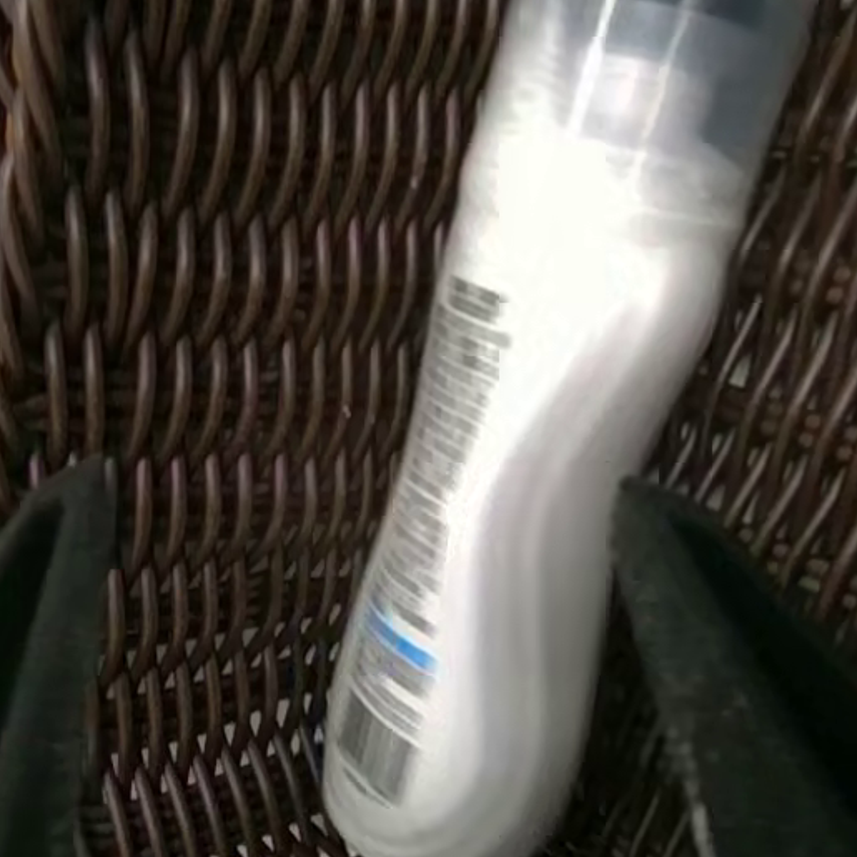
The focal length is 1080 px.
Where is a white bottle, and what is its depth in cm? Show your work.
Pixel: (535, 480)
Opposite edges: (424, 350), (664, 420)
Apparent size = sqrt((664 - 424)^2 + (420 - 350)^2) = 250 px
Real size: about 3.6 cm
Distance = focal length * real size / apparent size = 1080 * 3.6 / 250 = 15.6 cm
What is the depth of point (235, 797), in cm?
20.3
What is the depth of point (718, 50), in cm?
13.5
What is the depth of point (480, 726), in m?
0.168
